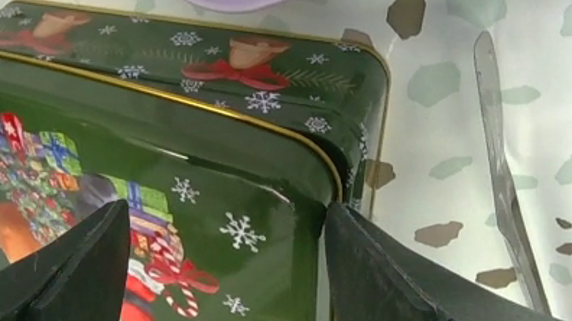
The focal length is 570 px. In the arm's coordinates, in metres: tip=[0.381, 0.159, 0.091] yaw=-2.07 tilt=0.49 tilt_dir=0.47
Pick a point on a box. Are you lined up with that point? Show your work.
Box: at (191, 60)
Spot straight below the gripper: (234, 203)
Error right in the picture ≈ -0.035 m
Error up in the picture ≈ 0.016 m
Picture right, in the arm's axes = (cos(yaw), sin(yaw)) = (cos(-2.07), sin(-2.07)) = (-0.479, -0.878)
Picture up, in the arm's axes = (-sin(yaw), cos(yaw)) = (0.878, -0.479)
Move = error right * picture right + error up * picture up = -0.035 * (-0.479, -0.878) + 0.016 * (0.878, -0.479) = (0.031, 0.023) m
Goal = tip + move = (0.381, 0.159) + (0.031, 0.023) = (0.412, 0.182) m
Distance to move = sqrt(0.031^2 + 0.023^2) = 0.039 m
Lined up (within 0.02 m)? 0.039 >= 0.02, so no
